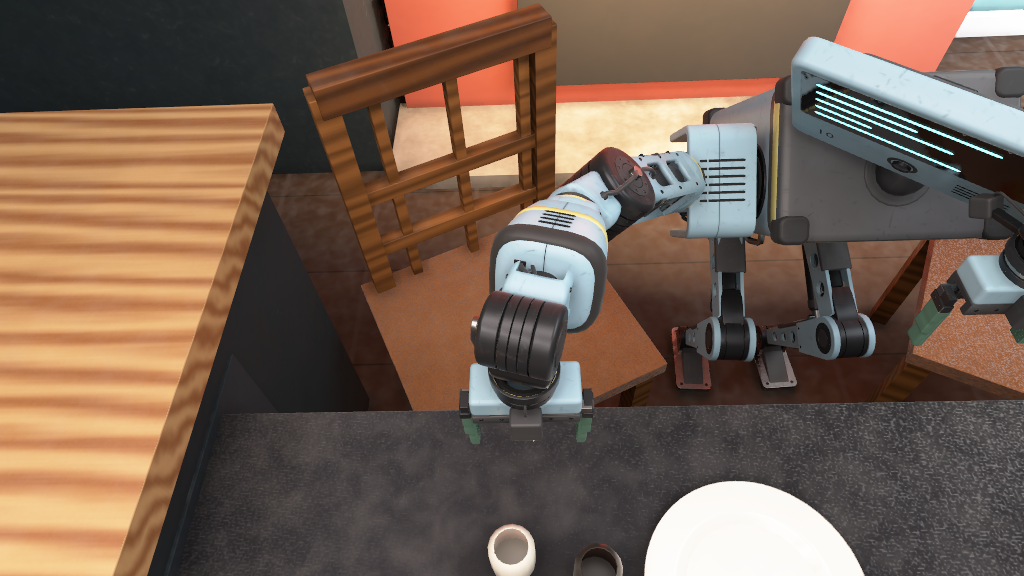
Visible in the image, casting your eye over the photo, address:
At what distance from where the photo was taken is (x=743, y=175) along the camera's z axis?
98.4cm

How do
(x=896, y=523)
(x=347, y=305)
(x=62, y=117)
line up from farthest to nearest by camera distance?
(x=347, y=305) → (x=62, y=117) → (x=896, y=523)

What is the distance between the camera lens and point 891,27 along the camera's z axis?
216.6 cm

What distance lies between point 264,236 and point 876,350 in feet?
5.334

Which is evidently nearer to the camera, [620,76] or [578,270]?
[578,270]

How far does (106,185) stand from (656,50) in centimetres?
174.8

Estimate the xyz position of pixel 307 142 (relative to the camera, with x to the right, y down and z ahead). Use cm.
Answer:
(-70.0, -49.8, 222.2)

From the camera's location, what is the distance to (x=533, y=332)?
54.3cm

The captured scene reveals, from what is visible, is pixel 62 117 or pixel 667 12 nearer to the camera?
pixel 62 117

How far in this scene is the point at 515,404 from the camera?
2.008ft

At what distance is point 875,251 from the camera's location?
2.019 meters

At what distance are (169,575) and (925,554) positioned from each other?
0.929m

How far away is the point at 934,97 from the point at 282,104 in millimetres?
1884

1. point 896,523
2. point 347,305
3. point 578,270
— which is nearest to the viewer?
point 578,270

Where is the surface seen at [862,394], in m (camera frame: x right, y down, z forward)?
(0.939, 0.285, 1.740)

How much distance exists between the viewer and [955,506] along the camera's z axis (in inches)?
32.49

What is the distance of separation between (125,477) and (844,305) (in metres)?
1.315

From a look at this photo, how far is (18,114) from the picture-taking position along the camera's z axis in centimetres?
106.1

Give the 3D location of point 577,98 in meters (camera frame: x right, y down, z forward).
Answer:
(0.242, -0.700, 2.400)

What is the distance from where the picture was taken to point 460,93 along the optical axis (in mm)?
2383

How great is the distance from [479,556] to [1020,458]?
2.369ft

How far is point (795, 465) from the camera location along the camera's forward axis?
0.865 metres

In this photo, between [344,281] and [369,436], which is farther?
[344,281]
